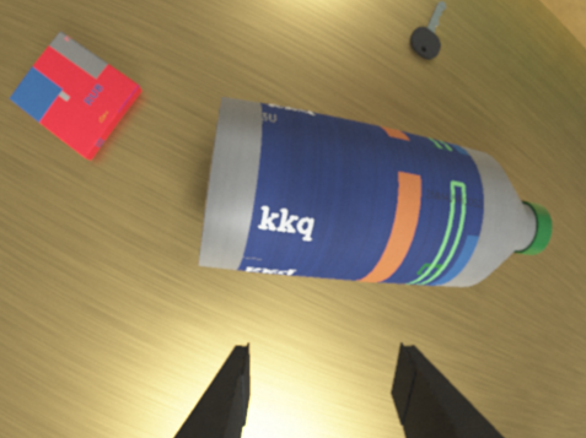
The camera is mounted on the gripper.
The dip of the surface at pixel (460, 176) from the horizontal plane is 24°.
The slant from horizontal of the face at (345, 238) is 27°.
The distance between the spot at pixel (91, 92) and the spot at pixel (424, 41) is 0.191 m.
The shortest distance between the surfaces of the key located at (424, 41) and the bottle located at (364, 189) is 0.067 m.
